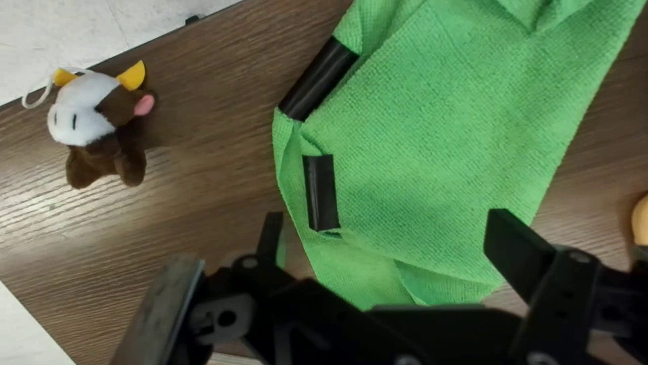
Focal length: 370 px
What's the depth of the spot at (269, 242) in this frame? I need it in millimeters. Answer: 127 mm from the camera.
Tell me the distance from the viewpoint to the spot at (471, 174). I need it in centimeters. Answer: Maybe 21.7 cm.
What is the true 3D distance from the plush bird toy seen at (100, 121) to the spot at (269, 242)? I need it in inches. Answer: About 5.2 in.
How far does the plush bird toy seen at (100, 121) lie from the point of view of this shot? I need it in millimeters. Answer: It's 197 mm away.
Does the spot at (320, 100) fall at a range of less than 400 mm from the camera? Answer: yep
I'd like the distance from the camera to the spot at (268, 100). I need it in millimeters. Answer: Looks like 218 mm.
